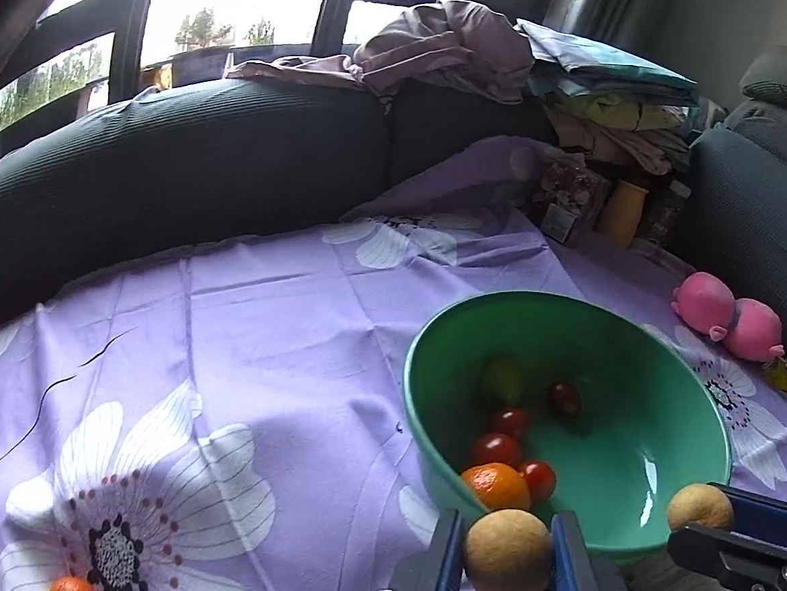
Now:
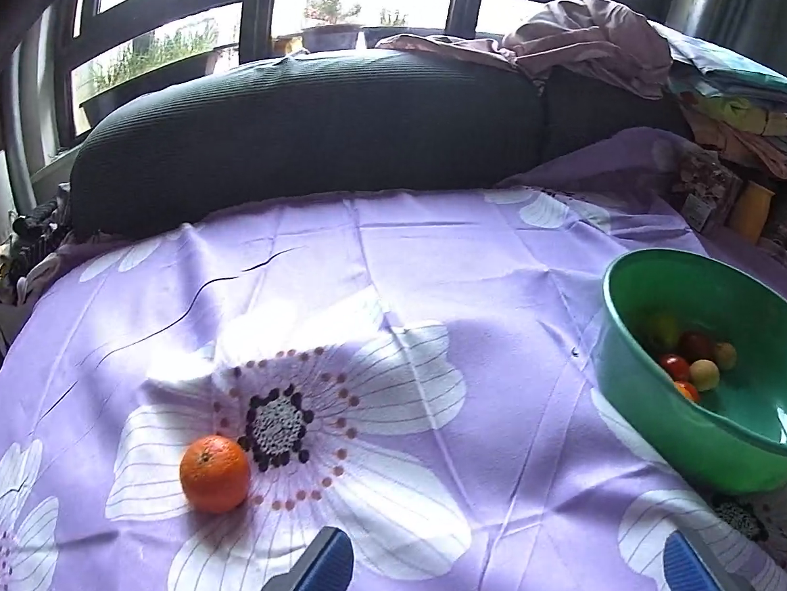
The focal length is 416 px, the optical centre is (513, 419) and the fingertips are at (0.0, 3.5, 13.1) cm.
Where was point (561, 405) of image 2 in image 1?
[368, 514]
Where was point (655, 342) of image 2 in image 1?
[492, 401]
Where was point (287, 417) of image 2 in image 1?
[121, 548]
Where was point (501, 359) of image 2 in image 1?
[306, 463]
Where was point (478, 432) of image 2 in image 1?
[289, 552]
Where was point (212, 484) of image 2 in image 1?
out of view
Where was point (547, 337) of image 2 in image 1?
[358, 425]
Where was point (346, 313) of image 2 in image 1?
[163, 419]
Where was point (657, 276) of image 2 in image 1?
[491, 322]
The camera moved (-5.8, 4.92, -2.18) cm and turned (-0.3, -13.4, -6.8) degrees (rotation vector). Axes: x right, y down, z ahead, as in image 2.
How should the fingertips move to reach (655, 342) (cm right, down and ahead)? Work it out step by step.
Same point in image 1: (492, 401)
Lens distortion: too large to triangulate
Depth by eye ≈ 31.8 cm
Right of the camera ≈ 11.5 cm
Down from the camera ≈ -6.2 cm
Offset = (right, down, depth) - fingertips = (11.5, -6.2, 31.8) - (0.0, 3.5, 13.1) = (11.5, -9.7, 18.7) cm
Between the fingers? no
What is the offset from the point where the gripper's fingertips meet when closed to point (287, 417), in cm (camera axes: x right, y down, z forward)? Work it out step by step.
Same point in image 1: (121, 548)
Lens distortion: too large to triangulate
Depth by eye ≈ 21.5 cm
Right of the camera ≈ -13.1 cm
Down from the camera ≈ -0.1 cm
Offset = (right, down, depth) - fingertips = (-13.1, -0.1, 21.5) - (0.0, 3.5, 13.1) = (-13.1, -3.6, 8.4) cm
Between the fingers? no
